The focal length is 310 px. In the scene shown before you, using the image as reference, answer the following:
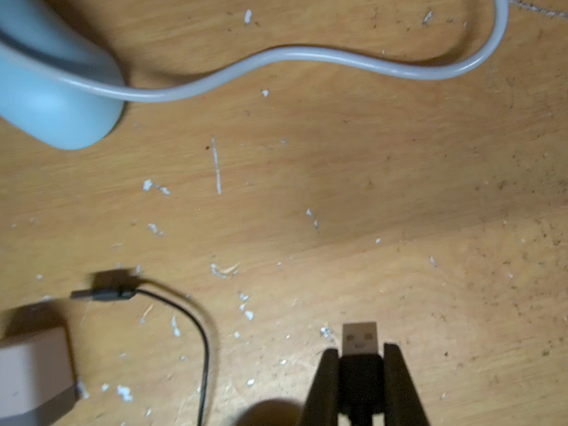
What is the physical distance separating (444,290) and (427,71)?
0.119 m

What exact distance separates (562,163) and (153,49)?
256mm

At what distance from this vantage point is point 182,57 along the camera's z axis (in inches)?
7.80

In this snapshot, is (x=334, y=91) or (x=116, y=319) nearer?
(x=334, y=91)

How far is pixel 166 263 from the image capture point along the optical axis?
204 millimetres

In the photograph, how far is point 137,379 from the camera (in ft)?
0.690

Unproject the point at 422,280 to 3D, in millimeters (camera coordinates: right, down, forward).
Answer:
(82, 37, 173)

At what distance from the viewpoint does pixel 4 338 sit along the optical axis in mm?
225

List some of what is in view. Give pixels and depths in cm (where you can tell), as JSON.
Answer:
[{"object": "black USB plug", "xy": [361, 338], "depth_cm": 8.3}, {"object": "white cord", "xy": [334, 58]}]

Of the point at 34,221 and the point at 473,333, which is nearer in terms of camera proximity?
the point at 473,333

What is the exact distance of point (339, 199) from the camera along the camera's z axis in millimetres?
181

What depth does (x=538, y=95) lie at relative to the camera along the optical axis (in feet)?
0.504

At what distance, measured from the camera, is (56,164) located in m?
0.216

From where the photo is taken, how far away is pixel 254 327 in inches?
7.67

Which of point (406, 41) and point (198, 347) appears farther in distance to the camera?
point (198, 347)

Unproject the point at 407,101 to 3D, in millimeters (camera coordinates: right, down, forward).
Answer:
(74, -63, 171)

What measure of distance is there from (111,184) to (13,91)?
58 millimetres

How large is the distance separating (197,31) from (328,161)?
0.357 feet
